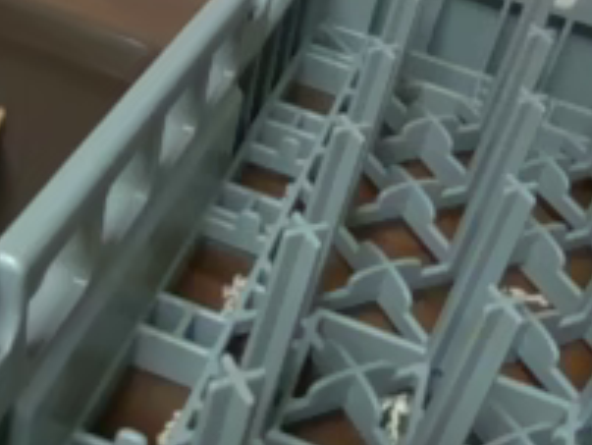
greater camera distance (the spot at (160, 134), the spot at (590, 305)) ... the spot at (590, 305)
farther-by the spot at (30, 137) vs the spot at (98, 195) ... 15.1 centimeters
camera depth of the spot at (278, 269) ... 24.8 centimeters
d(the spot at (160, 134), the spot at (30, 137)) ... 13.6 centimeters
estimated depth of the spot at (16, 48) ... 43.0 centimeters
